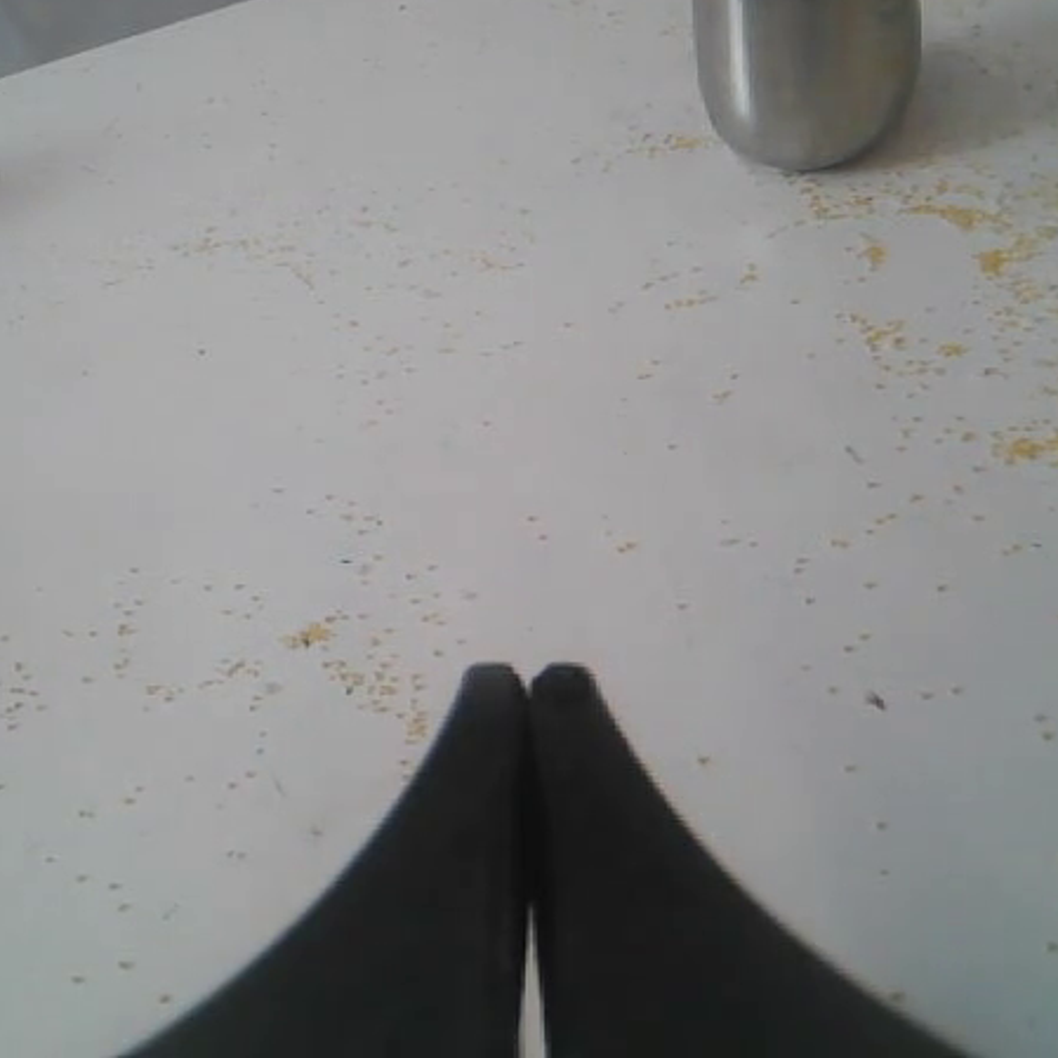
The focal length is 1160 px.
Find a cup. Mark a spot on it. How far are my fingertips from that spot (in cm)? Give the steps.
Where the fingertips would meet: at (526, 749), depth ≈ 12.0 cm
Cup: at (804, 10), depth ≈ 35.7 cm
Ahead = object depth - fingertip depth = 35.7 - 12.0 = 23.7 cm
Right of the fingertips ≈ 8.8 cm
Down from the fingertips ≈ -16.3 cm
Straight-line distance = sqrt(ahead^2 + right^2 + down^2) = sqrt(23.7^2 + 8.8^2 + (-16.3)^2) = 30.1 cm
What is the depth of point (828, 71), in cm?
36.8
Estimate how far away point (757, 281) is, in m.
0.371
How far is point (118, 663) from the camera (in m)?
0.317
